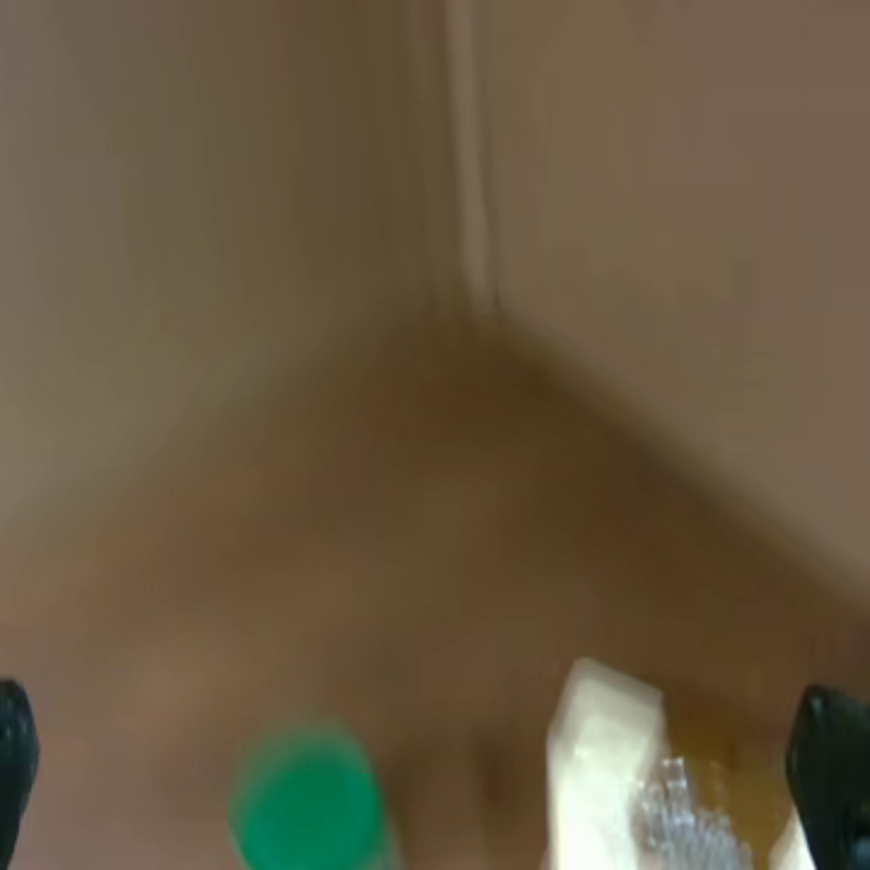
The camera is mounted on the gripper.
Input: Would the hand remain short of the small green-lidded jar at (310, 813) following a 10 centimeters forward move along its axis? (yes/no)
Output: Yes.
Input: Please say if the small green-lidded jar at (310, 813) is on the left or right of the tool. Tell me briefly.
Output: My answer: left.
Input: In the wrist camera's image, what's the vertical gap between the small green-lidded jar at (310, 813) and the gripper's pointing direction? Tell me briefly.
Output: Looks like 22.3 centimeters down.
